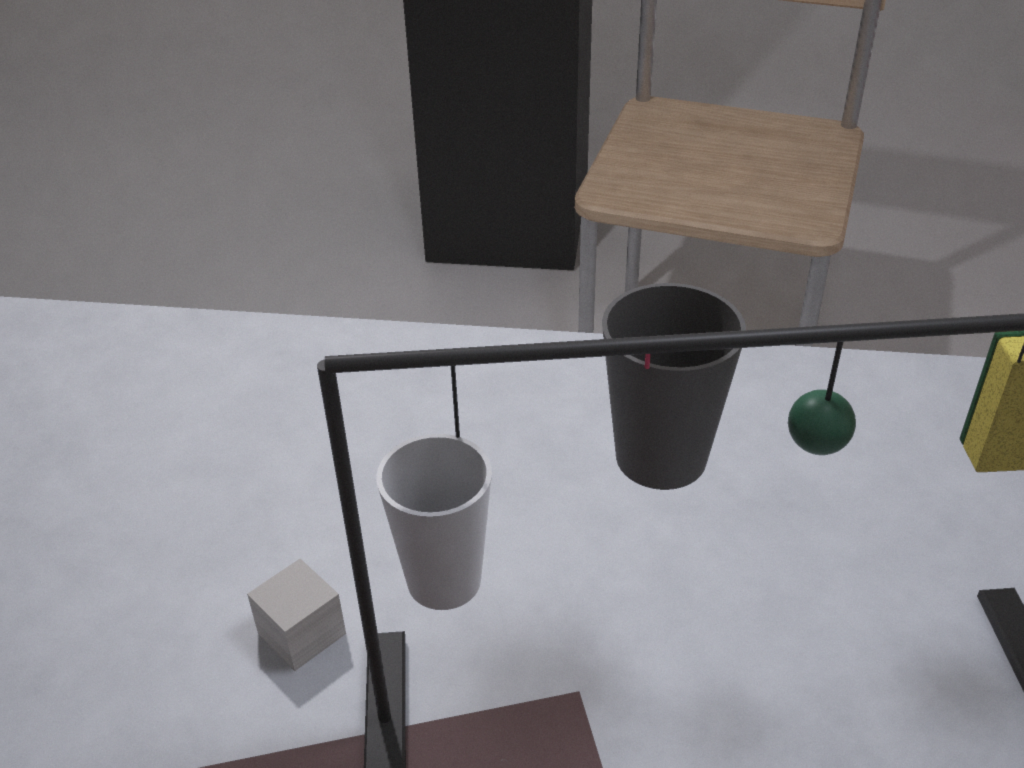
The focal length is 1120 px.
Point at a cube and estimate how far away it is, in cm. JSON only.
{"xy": [297, 614], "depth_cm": 87.3}
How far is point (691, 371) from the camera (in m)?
0.633
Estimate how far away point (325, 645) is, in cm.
90.8
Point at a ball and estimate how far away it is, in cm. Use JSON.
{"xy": [821, 422], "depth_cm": 65.7}
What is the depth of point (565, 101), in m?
2.222
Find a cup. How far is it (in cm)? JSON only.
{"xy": [664, 398], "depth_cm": 65.1}
